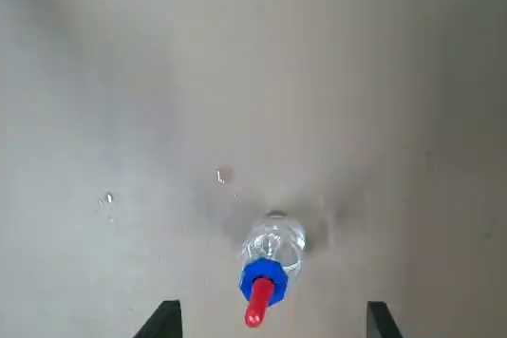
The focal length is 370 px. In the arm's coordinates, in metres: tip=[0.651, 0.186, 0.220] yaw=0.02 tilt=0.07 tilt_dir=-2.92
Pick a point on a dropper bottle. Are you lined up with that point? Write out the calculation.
Dropper bottle: at (269, 253)
Where the gripper would land: (303, 208)
Gap right in the picture ≈ -0.022 m
Gap up in the picture ≈ -0.020 m
Picture right, in the arm's axes = (cos(yaw), sin(yaw)) = (cos(0.02), sin(0.02)) = (1.000, 0.020)
Picture up, in the arm's axes = (-sin(yaw), cos(yaw)) = (-0.020, 1.000)
Move = gap right × picture right + gap up × picture up = -0.022 × (1.000, 0.020) + (-0.020) × (-0.020, 1.000) = (-0.022, -0.020) m
Goal = tip + move = (0.651, 0.186) + (-0.022, -0.020) = (0.629, 0.166) m
Distance to move = √((-0.022)² + (-0.020)²) = 0.030 m
Lined up (within 0.02 m)? 0.030 ≥ 0.02, so no
